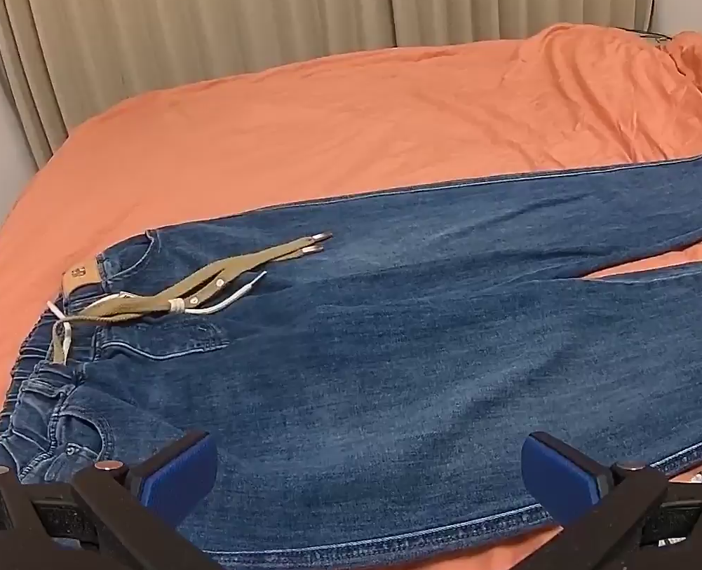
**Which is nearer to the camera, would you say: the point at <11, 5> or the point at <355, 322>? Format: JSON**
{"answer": "point at <355, 322>"}

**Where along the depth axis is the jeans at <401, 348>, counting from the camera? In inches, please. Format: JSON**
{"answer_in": 16.8}

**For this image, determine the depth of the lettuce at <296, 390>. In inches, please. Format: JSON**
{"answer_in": null}

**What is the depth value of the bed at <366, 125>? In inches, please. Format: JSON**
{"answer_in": 32.8}

